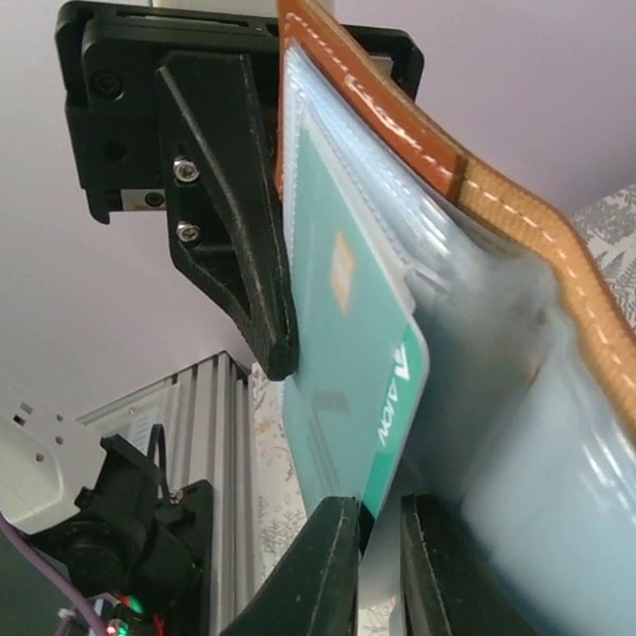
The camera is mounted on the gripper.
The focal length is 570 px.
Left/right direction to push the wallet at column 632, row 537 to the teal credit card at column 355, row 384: left.
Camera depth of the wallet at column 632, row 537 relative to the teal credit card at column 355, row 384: closer.
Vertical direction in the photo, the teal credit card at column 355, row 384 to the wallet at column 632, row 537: down.
